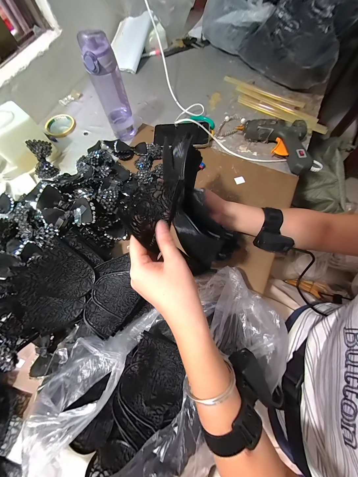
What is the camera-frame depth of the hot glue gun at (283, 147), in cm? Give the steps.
Edges: (244, 121), (310, 169)
Actual size across the view ≈ 21.7 cm
Size in the image = √((310 - 244)² + (169 - 121)²) = 82 px
Focal length ≈ 180 px
Depth = focal length × actual size / size in the image = 180 × 21.7 / 82 = 47.6 cm
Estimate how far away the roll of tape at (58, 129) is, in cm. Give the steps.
Edges: (45, 133), (74, 119)
Actual size across the view ≈ 10.2 cm
Size in the image = √((74 - 45)² + (133 - 119)²) = 32 px
Depth = focal length × actual size / size in the image = 180 × 10.2 / 32 = 57.4 cm
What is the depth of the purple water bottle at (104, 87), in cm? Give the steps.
Edges: (89, 29), (127, 143)
Actual size across the view ≈ 30.1 cm
Size in the image = √((127 - 89)² + (143 - 29)²) = 120 px
Depth = focal length × actual size / size in the image = 180 × 30.1 / 120 = 45.1 cm
